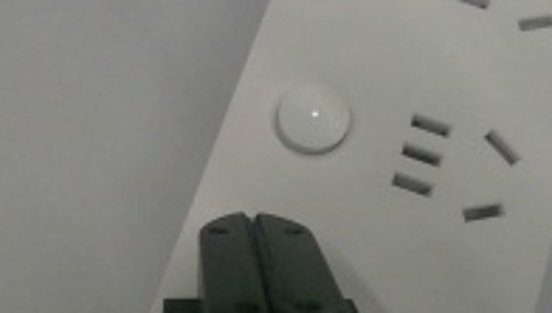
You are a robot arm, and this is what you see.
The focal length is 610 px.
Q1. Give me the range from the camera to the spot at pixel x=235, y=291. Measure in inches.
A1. about 3.0 inches

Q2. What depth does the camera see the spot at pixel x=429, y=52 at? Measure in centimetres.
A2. about 12.9 centimetres

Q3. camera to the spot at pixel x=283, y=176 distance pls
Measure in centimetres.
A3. about 11.8 centimetres

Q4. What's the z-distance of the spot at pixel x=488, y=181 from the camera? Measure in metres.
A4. about 0.122 metres

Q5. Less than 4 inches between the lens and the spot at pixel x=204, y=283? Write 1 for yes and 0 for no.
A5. 1

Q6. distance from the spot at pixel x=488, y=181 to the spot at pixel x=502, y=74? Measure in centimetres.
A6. about 2.2 centimetres

